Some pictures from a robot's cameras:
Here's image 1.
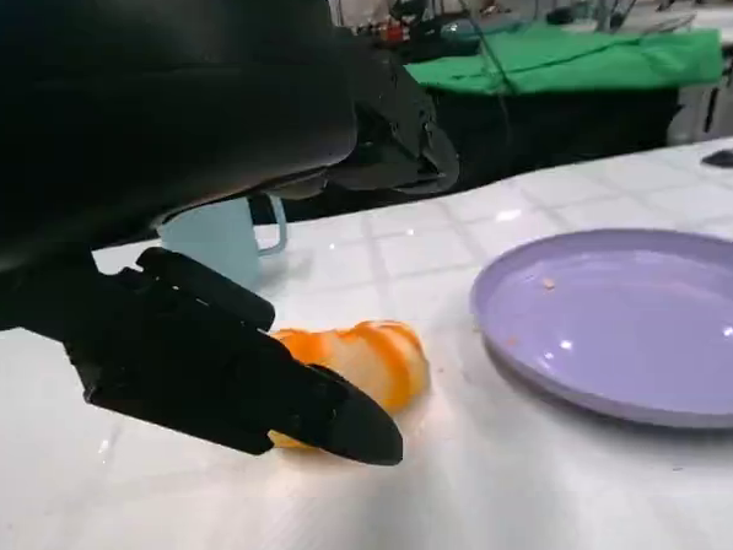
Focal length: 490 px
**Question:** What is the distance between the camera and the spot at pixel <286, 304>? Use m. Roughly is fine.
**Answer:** 0.39 m

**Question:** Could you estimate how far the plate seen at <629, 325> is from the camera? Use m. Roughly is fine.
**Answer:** 0.30 m

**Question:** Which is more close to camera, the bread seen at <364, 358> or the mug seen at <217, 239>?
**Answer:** The bread

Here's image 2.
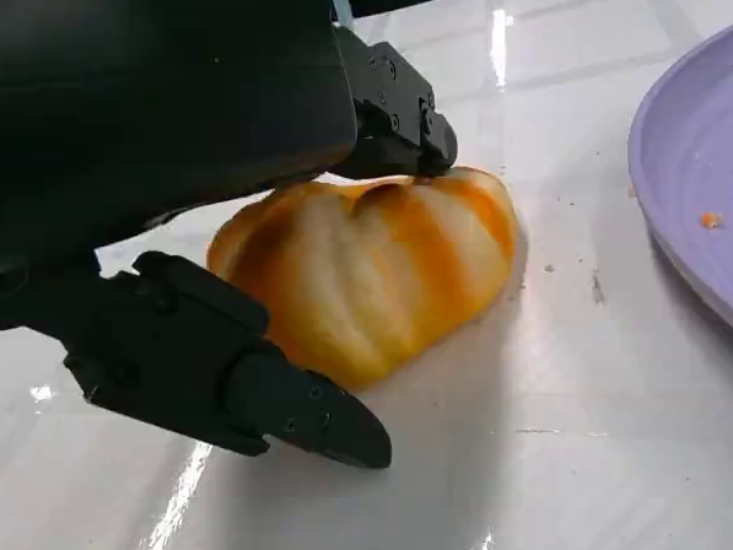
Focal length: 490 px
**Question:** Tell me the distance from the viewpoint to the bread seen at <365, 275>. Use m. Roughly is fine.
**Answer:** 0.13 m

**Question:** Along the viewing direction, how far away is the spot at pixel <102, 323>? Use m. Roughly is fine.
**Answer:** 0.08 m

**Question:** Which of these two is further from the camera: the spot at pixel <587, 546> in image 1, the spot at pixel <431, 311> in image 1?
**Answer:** The spot at pixel <431, 311> in image 1

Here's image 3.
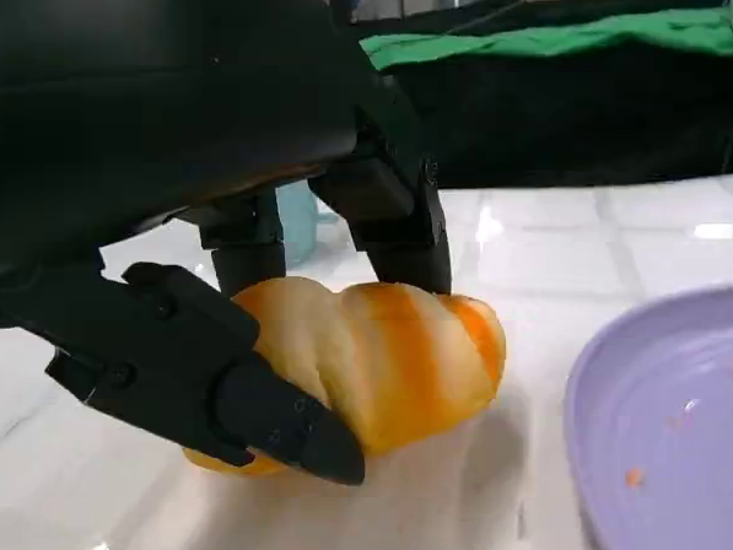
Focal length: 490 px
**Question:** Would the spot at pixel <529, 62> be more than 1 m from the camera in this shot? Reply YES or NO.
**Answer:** NO

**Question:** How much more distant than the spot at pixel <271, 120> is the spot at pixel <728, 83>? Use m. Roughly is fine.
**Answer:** 0.42 m

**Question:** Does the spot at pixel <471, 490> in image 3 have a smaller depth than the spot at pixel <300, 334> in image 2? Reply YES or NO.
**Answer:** NO

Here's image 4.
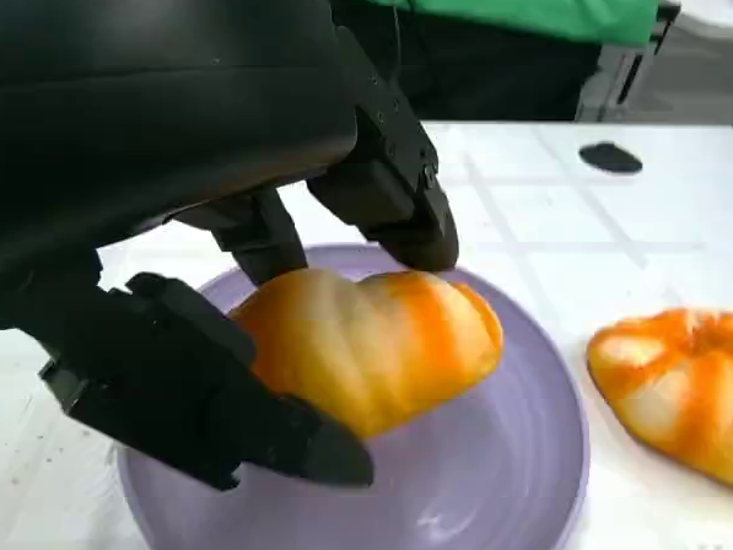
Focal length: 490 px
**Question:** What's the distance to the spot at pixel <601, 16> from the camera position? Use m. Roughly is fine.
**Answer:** 0.57 m

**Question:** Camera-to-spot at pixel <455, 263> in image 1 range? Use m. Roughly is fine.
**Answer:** 0.41 m

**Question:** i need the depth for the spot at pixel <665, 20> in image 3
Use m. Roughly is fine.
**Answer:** 0.55 m

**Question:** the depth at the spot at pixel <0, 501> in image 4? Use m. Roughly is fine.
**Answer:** 0.19 m

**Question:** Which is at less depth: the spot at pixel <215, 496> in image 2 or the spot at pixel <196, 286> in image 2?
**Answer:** The spot at pixel <196, 286> in image 2

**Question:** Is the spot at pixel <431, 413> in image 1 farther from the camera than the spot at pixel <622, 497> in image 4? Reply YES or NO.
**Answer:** YES

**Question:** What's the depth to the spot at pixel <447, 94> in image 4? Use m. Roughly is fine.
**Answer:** 0.64 m

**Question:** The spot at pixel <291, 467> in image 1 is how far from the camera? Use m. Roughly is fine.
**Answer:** 0.24 m

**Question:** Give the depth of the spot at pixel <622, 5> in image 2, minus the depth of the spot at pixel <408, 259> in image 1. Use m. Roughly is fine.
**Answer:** -0.16 m

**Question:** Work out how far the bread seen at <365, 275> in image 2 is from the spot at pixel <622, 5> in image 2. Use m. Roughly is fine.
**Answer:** 0.24 m

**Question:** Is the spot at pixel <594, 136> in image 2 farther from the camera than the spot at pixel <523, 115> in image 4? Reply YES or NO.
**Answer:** NO

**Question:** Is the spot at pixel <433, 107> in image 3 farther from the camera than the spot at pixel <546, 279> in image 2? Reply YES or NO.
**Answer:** YES

